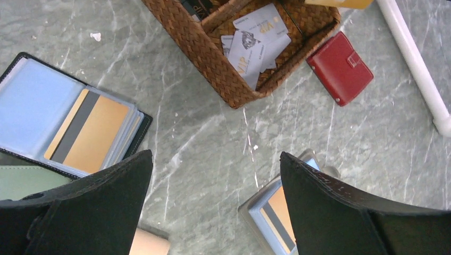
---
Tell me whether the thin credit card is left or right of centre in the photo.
left
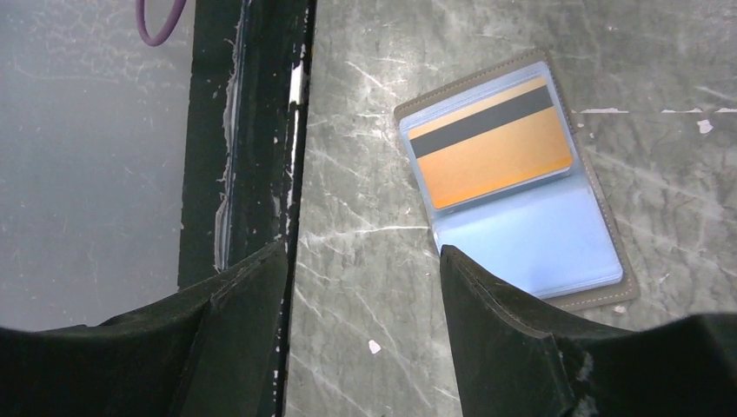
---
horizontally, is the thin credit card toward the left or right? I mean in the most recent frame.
right
